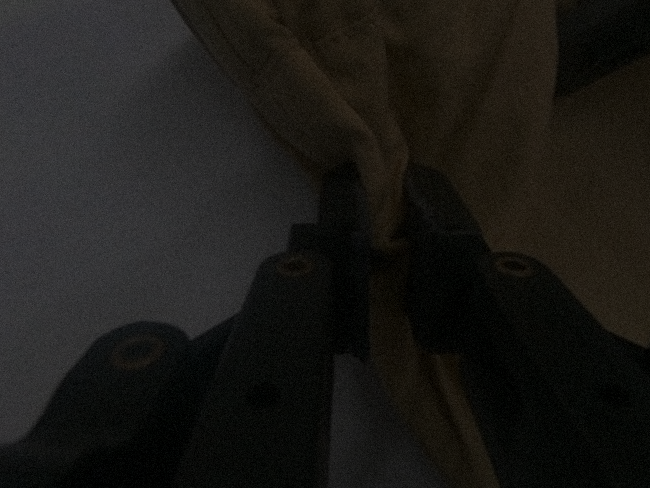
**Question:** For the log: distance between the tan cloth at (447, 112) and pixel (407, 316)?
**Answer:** 47 millimetres

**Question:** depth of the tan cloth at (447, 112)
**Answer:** 100 millimetres

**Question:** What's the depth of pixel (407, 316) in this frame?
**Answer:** 92 millimetres

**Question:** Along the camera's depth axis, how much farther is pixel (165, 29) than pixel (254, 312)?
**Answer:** 66 millimetres

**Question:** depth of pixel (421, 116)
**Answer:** 101 millimetres

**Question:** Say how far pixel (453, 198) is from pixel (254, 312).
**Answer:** 45 millimetres

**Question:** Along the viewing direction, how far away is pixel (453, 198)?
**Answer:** 84 millimetres

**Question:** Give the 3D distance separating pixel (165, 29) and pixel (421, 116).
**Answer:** 81 millimetres

